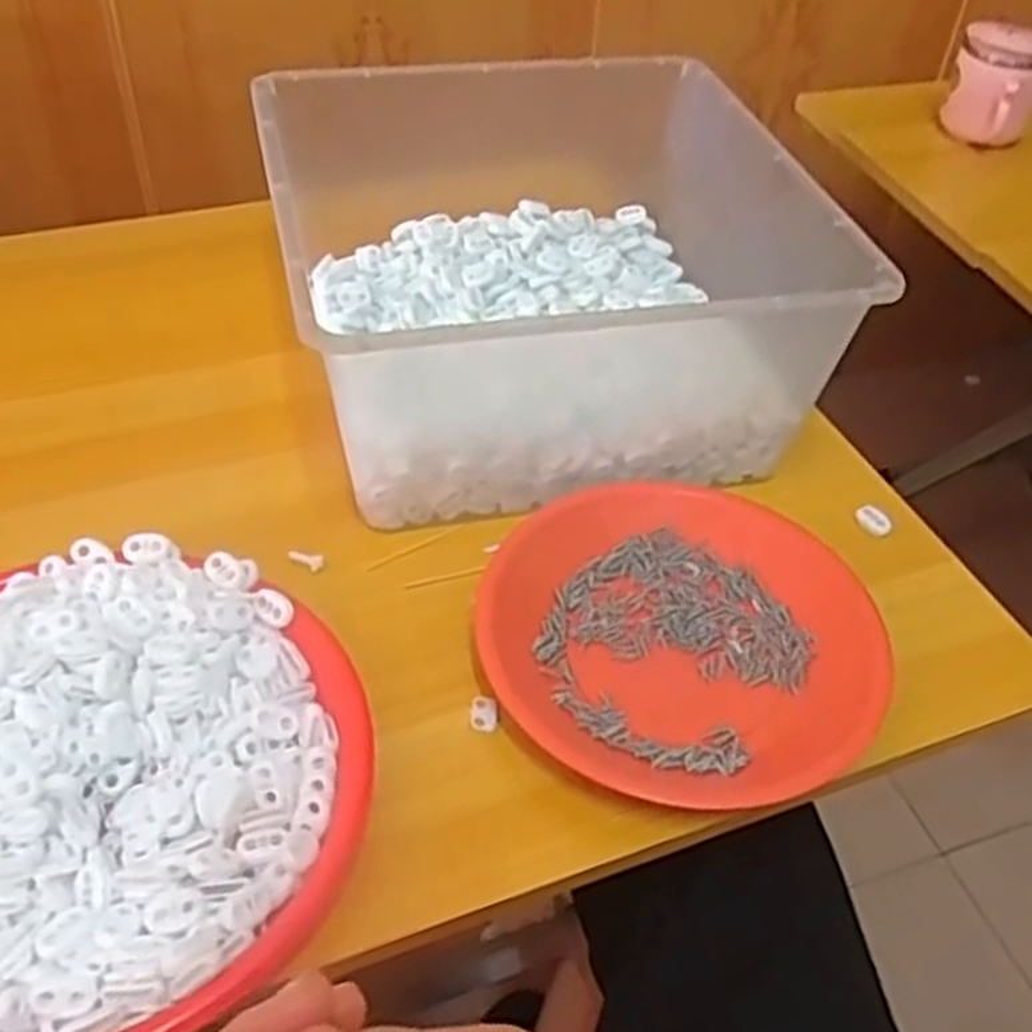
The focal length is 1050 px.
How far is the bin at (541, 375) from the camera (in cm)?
62.1
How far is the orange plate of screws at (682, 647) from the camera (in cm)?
52.2
